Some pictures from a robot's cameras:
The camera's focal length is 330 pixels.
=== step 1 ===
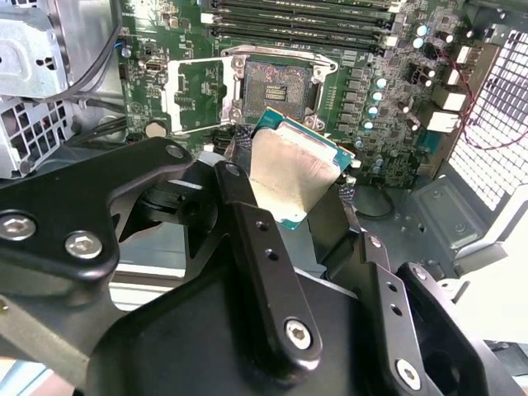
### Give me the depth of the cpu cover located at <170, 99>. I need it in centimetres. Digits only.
26

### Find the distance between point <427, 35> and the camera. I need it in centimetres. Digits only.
27

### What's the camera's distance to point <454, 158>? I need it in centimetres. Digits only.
29

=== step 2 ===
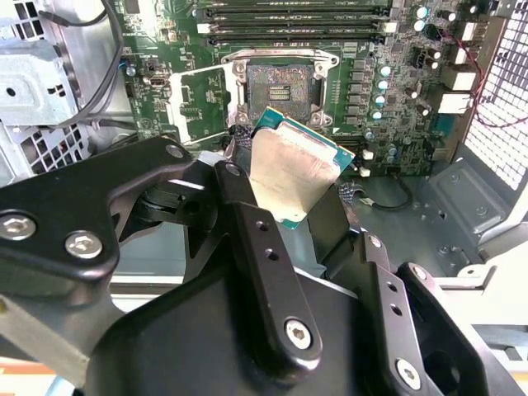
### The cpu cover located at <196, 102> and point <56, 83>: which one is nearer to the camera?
point <56, 83>

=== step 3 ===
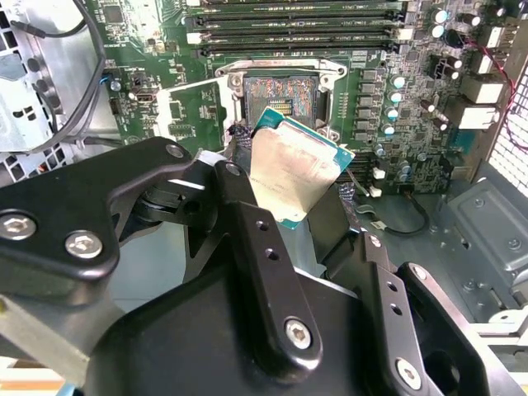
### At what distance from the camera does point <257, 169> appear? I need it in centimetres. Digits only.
15

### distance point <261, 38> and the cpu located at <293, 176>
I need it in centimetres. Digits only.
14

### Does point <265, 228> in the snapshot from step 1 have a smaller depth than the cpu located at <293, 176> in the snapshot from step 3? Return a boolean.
True

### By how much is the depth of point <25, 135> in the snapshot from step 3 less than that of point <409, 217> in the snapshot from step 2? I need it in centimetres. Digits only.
10

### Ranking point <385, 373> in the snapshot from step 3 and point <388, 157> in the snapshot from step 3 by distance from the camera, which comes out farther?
point <388, 157> in the snapshot from step 3

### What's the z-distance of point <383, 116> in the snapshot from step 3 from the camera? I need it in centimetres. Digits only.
27

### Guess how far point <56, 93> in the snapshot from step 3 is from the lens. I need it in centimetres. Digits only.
28

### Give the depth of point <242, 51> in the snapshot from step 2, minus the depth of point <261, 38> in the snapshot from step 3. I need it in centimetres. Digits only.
4

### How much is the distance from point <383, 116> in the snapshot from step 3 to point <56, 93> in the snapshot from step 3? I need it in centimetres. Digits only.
28

